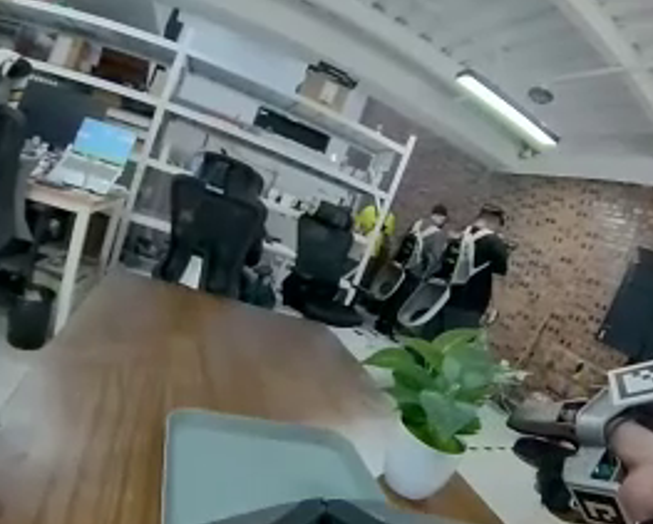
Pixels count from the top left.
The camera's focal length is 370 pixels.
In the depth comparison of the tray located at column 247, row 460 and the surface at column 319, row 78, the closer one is the tray located at column 247, row 460.
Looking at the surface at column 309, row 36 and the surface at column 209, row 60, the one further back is the surface at column 309, row 36.
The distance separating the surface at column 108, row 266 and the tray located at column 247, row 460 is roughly 2.66 meters.
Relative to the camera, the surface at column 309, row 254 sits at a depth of 2.81 meters.
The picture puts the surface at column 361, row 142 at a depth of 3.59 meters.
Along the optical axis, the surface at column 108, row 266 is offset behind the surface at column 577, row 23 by 0.66 meters.
